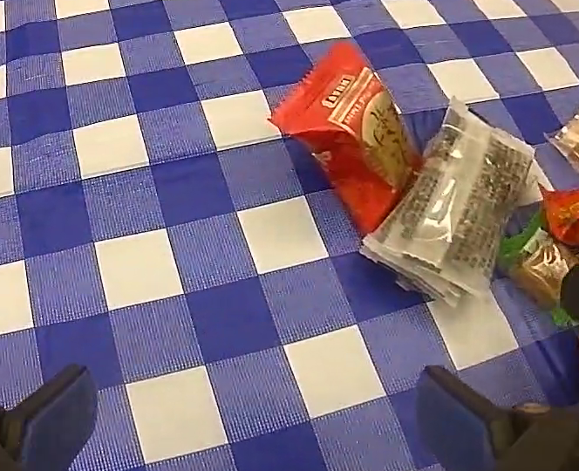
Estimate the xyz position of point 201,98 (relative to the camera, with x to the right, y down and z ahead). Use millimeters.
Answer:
(-38, -60, 280)

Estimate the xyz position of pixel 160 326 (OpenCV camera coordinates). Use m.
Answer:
(-0.045, 0.032, 0.223)

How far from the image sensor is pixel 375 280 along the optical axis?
0.792 ft

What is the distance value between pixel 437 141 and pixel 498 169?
0.089 feet

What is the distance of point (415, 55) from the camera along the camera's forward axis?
1.011 feet

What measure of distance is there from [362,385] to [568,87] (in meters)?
0.20

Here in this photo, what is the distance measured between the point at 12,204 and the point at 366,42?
0.600 ft

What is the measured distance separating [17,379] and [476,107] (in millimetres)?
229

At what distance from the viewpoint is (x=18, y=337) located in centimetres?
21.4

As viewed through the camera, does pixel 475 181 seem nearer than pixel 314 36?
Yes

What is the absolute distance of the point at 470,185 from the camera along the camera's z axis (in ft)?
0.80

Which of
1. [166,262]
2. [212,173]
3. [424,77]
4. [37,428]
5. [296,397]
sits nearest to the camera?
[37,428]

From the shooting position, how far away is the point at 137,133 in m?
0.27

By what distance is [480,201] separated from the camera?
9.47 inches

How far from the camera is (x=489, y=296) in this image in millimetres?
241

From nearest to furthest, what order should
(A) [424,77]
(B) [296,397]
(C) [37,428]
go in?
(C) [37,428]
(B) [296,397]
(A) [424,77]

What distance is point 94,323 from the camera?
22.1 centimetres

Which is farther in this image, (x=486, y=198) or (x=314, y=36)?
(x=314, y=36)

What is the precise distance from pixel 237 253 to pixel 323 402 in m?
0.07

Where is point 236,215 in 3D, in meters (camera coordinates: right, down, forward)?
(-0.020, -0.008, 0.250)

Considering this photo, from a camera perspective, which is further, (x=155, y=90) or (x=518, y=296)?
(x=155, y=90)

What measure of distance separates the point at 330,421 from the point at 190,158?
0.12 metres

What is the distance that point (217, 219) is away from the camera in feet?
0.82
